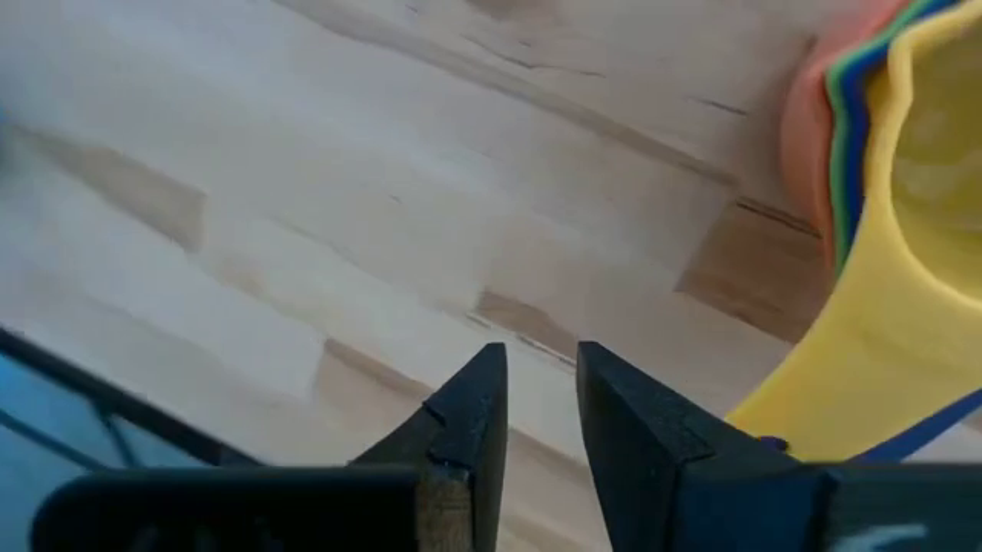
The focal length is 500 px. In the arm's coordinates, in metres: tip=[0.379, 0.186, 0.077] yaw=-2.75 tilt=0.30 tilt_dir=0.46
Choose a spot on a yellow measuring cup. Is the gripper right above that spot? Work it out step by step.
Yellow measuring cup: at (881, 368)
Where the gripper would land: (594, 247)
Error right in the image ≈ 0.071 m
Error up in the image ≈ -0.002 m
Image right, in the arm's axes = (cos(yaw), sin(yaw)) = (cos(-2.75), sin(-2.75)) = (-0.924, -0.382)
Image up, in the arm's axes = (-sin(yaw), cos(yaw)) = (0.382, -0.924)
Move = error right × image right + error up × image up = 0.071 × (-0.924, -0.382) + (-0.002) × (0.382, -0.924) = (-0.066, -0.025) m
Target = tip + move = (0.379, 0.186) + (-0.066, -0.025) = (0.313, 0.161) m
Distance to move = √((-0.066)² + (-0.025)²) = 0.071 m
Lined up (within 0.02 m)? 0.071 ≥ 0.02, so no
